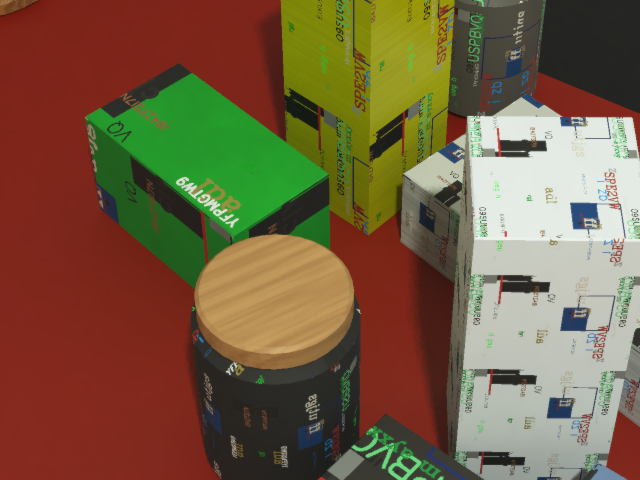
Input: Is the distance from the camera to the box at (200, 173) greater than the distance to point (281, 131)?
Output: nope
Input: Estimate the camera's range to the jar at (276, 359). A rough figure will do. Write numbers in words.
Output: sixty-nine centimetres
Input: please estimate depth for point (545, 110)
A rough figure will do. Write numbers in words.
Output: eighty-eight centimetres
